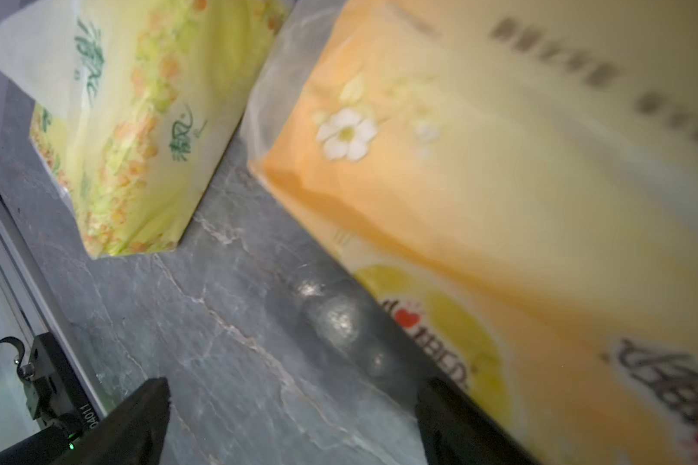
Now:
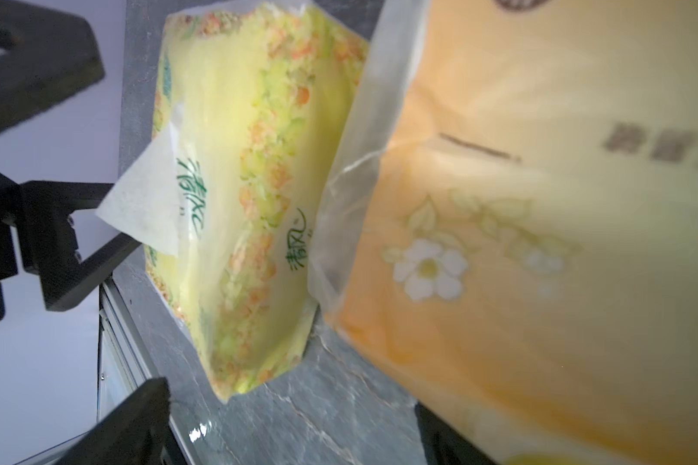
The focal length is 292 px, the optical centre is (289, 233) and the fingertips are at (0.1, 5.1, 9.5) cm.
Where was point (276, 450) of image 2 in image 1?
[182, 349]
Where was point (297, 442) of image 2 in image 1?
[204, 338]
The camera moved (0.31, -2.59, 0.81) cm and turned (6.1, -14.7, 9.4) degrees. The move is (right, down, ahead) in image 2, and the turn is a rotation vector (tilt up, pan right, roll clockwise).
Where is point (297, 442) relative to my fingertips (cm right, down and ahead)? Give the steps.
Same point in image 1: (204, 338)
Lens distortion: small, but non-square pixels can throw off triangulation
Depth by eye ~ 14.5 cm
Right of the camera ~ 0.4 cm
Down from the camera ~ 9.7 cm
From the fingertips = (right, down, depth) - fingertips = (0.4, 9.7, 14.5) - (0.1, 5.1, 9.5) = (0.3, 4.6, 5.0) cm
If I closed now, would that point be between the fingertips? no
